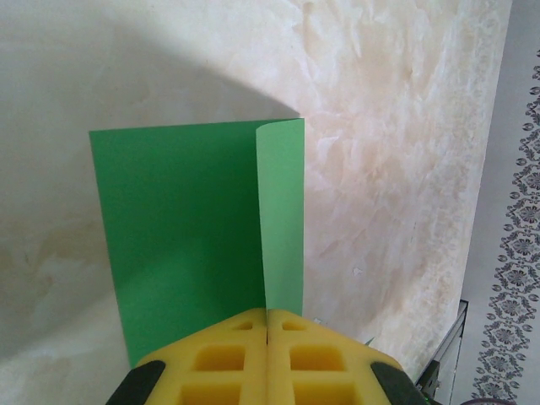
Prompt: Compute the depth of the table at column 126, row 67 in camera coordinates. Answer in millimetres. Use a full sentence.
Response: Measured from the camera, the table at column 126, row 67 is 95 mm away.

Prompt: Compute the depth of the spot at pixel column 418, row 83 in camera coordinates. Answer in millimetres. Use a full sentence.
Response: Measured from the camera, the spot at pixel column 418, row 83 is 266 mm away.

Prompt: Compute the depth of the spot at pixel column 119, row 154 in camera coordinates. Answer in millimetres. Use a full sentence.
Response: Measured from the camera, the spot at pixel column 119, row 154 is 97 mm away.

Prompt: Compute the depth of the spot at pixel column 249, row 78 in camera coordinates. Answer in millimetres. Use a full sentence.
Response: Measured from the camera, the spot at pixel column 249, row 78 is 131 mm away.

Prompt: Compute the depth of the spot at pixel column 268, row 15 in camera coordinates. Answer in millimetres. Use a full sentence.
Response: Measured from the camera, the spot at pixel column 268, row 15 is 133 mm away.

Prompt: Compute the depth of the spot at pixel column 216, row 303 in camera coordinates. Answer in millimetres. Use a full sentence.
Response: Measured from the camera, the spot at pixel column 216, row 303 is 136 mm away.

